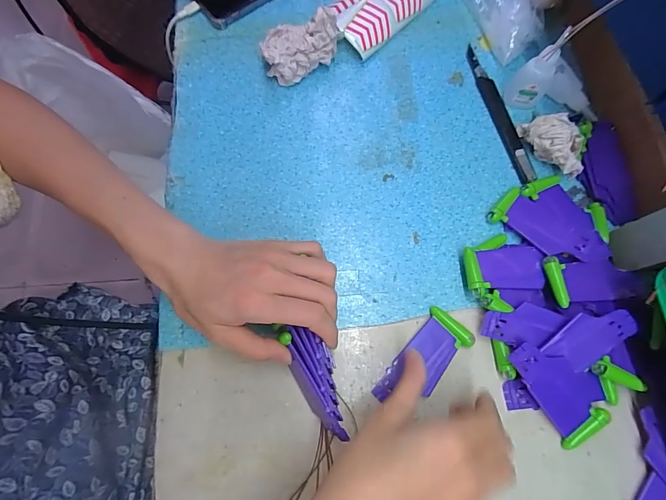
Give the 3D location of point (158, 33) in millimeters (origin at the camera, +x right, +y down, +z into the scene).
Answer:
(-256, -319, 560)

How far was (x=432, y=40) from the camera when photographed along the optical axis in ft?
1.334

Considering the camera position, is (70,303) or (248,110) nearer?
(248,110)

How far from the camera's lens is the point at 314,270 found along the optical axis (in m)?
0.279

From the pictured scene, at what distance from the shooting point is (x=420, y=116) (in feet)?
1.251

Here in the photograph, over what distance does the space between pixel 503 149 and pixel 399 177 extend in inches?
4.29

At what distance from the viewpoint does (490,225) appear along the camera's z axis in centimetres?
34.8

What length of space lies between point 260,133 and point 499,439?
326 mm

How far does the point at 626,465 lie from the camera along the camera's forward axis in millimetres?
291

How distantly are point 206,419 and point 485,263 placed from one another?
10.45 inches

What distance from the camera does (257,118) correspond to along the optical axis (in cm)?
37.8

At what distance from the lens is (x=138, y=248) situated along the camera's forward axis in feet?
0.914

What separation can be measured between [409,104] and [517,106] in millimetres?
112

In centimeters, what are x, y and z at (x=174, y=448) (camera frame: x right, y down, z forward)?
(-12.1, 15.2, 29.3)

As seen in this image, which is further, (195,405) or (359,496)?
(195,405)

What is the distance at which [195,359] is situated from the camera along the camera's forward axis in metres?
0.314

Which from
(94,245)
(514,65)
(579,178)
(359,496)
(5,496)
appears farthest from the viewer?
(94,245)

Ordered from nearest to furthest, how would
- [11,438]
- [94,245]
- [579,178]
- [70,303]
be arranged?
1. [11,438]
2. [579,178]
3. [70,303]
4. [94,245]

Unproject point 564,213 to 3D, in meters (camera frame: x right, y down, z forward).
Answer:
(0.214, -0.034, 0.340)

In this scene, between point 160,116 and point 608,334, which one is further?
point 160,116

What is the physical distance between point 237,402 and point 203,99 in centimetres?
28.9

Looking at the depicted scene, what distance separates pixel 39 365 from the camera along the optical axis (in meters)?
0.344

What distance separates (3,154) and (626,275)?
1.696 ft
